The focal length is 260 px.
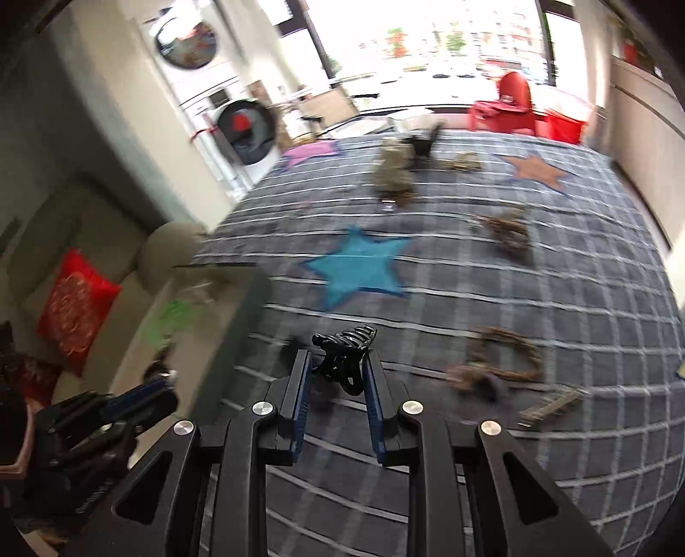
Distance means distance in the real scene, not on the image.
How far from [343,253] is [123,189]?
107.5 centimetres

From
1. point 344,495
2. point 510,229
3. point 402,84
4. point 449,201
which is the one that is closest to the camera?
point 344,495

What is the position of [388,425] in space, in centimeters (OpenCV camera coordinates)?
(1.6, 4.0, 7.1)

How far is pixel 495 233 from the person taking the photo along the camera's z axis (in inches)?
9.65

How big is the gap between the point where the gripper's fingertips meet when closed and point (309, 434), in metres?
0.107

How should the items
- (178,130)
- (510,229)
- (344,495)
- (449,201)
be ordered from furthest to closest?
(178,130)
(449,201)
(510,229)
(344,495)

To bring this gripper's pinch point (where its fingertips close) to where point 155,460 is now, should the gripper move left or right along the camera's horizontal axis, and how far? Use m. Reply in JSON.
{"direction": "left", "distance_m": 0.050}

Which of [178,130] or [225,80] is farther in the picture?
[225,80]

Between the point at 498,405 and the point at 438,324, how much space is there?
0.290ft

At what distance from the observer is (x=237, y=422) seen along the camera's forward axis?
6.9 cm

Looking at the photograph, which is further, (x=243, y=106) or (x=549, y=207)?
(x=243, y=106)

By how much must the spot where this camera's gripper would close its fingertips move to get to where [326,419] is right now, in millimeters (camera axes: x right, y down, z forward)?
(-8, 68, 71)

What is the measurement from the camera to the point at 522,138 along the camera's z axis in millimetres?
362

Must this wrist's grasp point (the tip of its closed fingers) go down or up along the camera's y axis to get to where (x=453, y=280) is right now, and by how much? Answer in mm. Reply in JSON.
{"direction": "up", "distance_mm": 49}

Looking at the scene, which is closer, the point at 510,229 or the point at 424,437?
the point at 424,437

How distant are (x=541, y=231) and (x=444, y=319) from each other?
0.174 m

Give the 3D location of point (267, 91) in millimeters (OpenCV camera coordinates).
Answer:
(-539, -1597, 1597)

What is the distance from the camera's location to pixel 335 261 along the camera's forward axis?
1.002 feet

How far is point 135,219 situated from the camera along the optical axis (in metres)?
0.916

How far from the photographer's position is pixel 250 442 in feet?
0.201

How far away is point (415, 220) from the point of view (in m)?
0.305

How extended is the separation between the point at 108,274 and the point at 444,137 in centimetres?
124.2

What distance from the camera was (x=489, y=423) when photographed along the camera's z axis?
0.063 meters

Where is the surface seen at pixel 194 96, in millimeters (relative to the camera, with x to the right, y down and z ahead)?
(-874, -1223, 1120)

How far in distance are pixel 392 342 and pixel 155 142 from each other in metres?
1.199

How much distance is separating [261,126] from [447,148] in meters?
1.662

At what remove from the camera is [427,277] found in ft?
0.822
